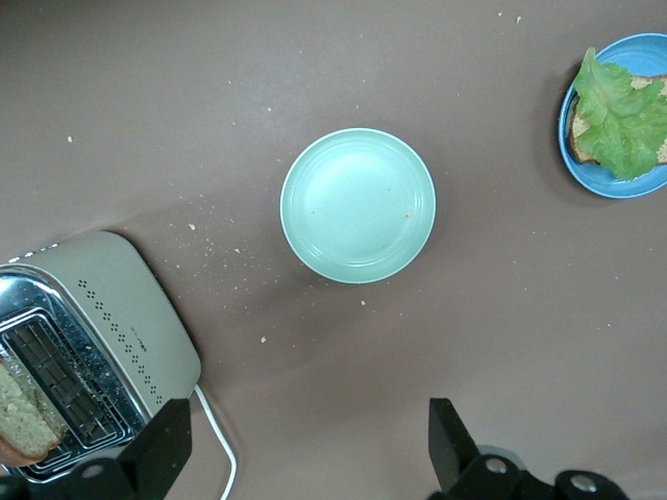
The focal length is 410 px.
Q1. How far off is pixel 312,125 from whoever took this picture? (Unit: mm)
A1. 506

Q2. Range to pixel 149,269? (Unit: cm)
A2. 52.5

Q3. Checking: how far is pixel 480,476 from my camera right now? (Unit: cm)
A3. 9.9

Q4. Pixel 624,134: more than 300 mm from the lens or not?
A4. yes

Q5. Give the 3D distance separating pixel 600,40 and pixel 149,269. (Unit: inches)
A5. 25.3

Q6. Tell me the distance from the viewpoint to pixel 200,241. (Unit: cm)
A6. 53.4

